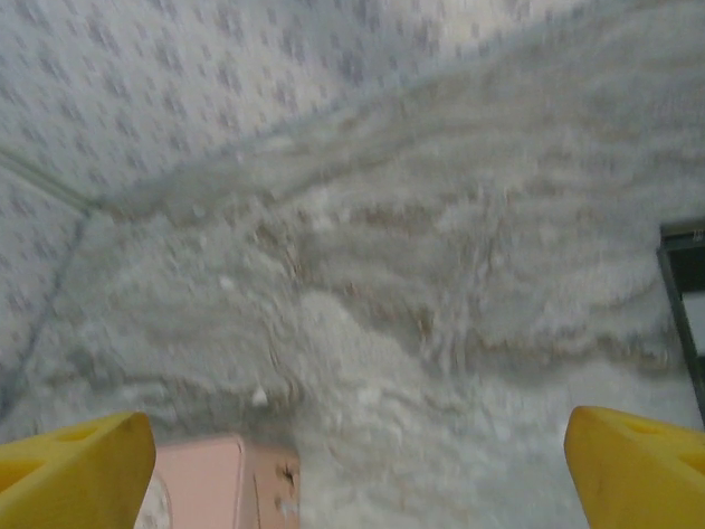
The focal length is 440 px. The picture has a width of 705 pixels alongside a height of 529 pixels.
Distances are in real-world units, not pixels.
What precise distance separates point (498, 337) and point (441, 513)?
0.494 ft

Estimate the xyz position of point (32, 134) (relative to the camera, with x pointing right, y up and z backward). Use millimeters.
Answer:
(-573, 232, -778)

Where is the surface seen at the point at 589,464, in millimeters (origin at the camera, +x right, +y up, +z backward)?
(47, -40, -85)

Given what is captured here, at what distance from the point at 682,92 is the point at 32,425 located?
92.4 centimetres

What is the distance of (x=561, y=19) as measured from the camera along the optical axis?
0.523 m

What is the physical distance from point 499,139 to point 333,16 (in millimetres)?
273

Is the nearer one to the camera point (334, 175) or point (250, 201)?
point (334, 175)

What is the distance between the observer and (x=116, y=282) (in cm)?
72.7

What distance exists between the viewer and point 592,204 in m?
0.396

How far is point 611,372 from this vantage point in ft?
1.076

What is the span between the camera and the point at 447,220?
0.466m

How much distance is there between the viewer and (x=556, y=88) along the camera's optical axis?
477 mm

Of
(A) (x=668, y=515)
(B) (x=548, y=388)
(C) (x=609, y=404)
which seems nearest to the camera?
(A) (x=668, y=515)

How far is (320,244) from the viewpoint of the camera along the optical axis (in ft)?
1.774

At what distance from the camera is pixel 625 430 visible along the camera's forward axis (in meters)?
0.076

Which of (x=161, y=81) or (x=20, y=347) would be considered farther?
(x=20, y=347)

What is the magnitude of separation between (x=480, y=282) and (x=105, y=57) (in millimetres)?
618
